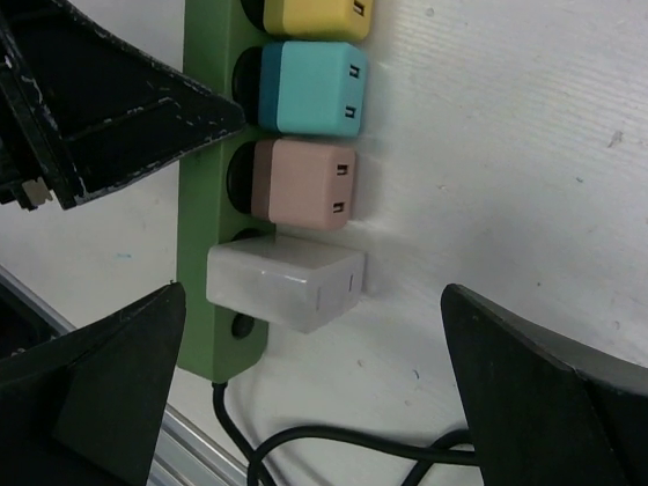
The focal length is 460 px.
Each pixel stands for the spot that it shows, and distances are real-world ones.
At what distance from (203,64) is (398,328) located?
16.1 centimetres

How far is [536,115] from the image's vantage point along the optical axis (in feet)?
0.64

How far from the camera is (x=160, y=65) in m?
0.17

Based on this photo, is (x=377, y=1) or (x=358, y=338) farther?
(x=358, y=338)

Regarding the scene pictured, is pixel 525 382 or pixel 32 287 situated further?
pixel 32 287

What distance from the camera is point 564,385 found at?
0.08m

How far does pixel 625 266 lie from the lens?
190 millimetres

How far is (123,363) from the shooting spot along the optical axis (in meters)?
0.10

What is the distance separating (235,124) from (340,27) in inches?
2.44

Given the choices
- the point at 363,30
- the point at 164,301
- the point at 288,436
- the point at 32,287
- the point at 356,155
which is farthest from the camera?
the point at 32,287

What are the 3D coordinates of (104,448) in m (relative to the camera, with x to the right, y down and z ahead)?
(-0.046, 0.043, 0.094)

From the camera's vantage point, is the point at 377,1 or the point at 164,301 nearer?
the point at 164,301

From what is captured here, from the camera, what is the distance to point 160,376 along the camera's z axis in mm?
126

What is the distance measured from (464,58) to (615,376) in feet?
0.55

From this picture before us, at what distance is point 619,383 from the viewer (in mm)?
70

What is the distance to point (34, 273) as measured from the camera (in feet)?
1.21

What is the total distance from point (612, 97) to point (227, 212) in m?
0.17

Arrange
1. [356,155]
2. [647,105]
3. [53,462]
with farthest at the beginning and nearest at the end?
[356,155] > [647,105] > [53,462]

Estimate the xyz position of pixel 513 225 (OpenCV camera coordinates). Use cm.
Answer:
(8.6, -0.8, 20.7)

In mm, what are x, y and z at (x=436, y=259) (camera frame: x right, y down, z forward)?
(55, 8, 224)

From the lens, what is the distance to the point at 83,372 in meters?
0.09

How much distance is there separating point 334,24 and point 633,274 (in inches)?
6.47

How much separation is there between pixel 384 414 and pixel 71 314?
0.26 meters
